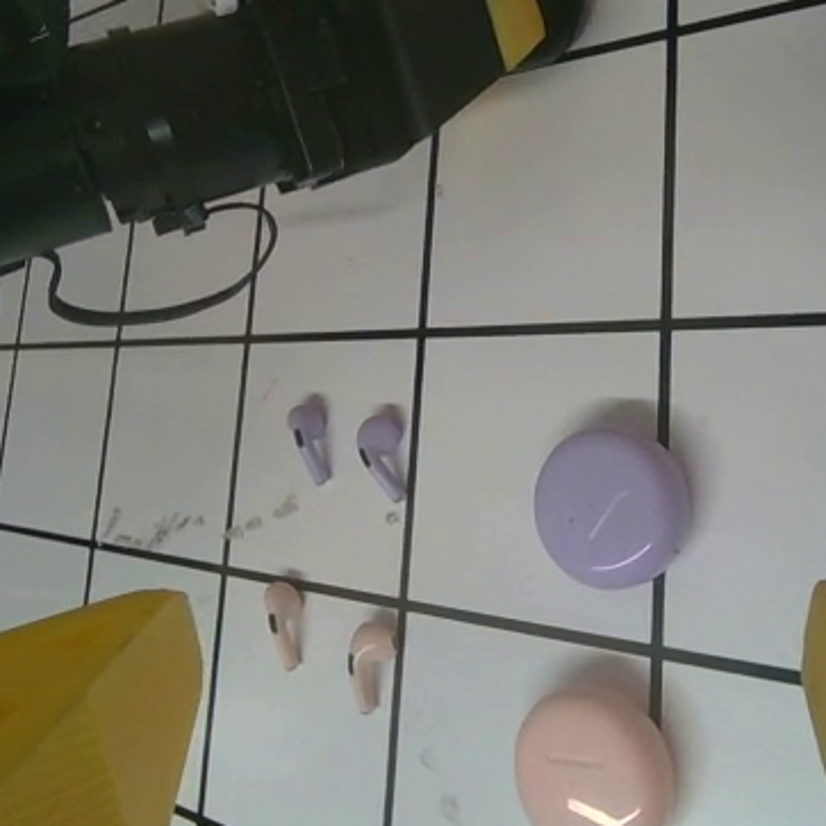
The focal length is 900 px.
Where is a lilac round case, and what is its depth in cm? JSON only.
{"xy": [613, 506], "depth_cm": 26.7}
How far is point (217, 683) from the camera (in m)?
0.376
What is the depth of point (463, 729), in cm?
30.4
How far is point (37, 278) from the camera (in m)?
0.518
